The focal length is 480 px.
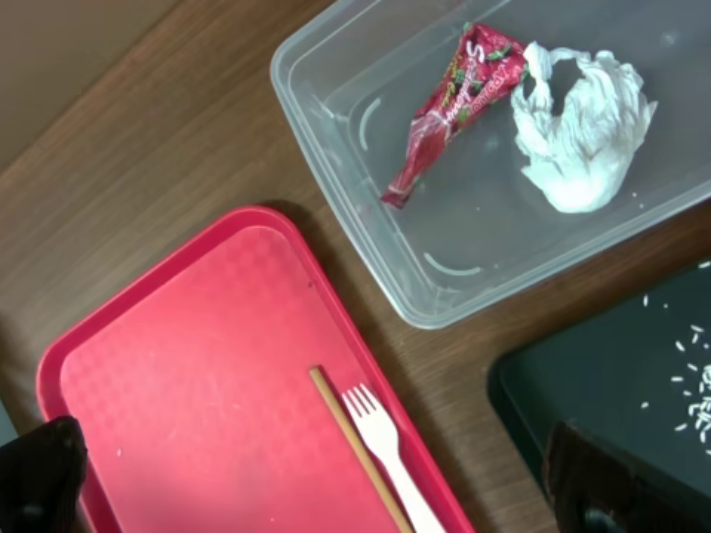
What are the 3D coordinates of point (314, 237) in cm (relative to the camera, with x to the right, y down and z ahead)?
(-3.3, -2.3, 37.8)

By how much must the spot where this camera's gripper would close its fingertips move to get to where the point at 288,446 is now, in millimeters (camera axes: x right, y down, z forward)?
(-45, 107, 281)

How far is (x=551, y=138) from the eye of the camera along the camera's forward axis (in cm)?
30.5

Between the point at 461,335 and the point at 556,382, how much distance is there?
0.067m

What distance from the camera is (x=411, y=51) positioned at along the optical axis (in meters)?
0.355

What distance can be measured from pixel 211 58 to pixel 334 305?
0.241 m

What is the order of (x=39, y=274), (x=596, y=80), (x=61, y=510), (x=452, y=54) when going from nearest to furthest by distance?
(x=61, y=510), (x=596, y=80), (x=452, y=54), (x=39, y=274)

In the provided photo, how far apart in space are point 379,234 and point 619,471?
28.6 centimetres

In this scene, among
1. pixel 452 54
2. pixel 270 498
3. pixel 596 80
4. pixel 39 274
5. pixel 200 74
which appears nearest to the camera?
pixel 596 80

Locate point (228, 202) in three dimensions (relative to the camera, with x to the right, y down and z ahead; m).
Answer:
(-0.107, -0.054, 0.398)

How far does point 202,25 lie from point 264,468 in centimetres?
38.0

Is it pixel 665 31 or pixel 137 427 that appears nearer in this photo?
pixel 665 31

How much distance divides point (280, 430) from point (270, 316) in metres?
0.091

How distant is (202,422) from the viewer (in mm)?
395

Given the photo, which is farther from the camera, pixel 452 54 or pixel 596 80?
pixel 452 54

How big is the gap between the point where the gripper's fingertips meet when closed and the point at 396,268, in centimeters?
26.4

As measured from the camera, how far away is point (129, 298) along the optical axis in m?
0.408

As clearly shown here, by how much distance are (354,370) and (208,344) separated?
0.128 m

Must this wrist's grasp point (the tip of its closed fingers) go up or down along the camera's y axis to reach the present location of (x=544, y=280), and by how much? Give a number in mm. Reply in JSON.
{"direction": "up", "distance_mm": 25}

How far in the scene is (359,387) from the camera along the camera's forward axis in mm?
360

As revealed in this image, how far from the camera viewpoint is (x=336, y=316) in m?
0.362

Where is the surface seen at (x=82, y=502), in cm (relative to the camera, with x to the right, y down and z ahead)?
(-24.8, 21.5, 41.4)

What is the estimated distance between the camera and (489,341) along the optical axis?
1.126ft

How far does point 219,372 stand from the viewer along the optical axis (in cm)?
39.2

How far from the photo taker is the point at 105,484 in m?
0.417

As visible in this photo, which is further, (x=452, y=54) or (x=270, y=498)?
(x=270, y=498)

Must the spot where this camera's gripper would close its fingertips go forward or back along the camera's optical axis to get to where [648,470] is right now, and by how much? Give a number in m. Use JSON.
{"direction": "back", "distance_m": 0.020}
